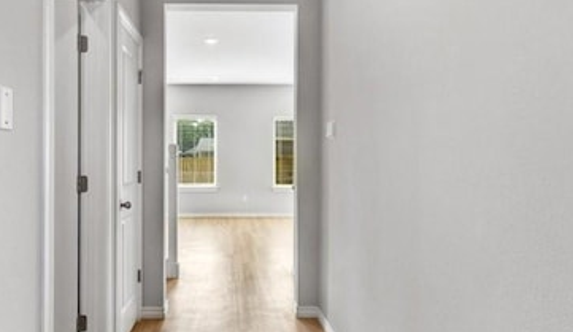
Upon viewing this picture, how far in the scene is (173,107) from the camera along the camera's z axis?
33.3 feet

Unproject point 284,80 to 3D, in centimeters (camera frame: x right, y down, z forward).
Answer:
(-5, -157, 969)

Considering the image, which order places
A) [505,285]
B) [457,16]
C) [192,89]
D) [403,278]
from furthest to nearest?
[192,89]
[403,278]
[457,16]
[505,285]

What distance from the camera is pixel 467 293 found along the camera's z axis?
1551 millimetres

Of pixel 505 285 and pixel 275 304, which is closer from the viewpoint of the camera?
pixel 505 285

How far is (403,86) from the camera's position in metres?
2.07

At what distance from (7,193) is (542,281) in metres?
1.35

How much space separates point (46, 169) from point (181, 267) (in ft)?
13.3

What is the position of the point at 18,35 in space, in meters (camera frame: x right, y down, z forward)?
(-0.79, -0.38, 1.49)

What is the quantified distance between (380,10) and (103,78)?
4.63ft

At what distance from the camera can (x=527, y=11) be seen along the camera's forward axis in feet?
4.00

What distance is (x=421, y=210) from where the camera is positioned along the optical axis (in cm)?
189

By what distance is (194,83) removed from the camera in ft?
33.1

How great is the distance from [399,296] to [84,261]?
61.0 inches

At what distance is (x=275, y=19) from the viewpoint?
535cm

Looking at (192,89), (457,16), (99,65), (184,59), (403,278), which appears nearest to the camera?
(457,16)

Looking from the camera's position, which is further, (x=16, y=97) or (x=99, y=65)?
(x=99, y=65)

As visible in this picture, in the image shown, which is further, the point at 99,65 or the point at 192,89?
the point at 192,89

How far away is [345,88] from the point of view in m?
3.08

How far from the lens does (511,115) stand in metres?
1.30

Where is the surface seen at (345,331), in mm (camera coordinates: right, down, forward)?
(322, 925, 3060)

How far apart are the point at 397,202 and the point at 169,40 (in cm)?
485

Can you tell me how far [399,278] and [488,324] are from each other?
0.70 meters
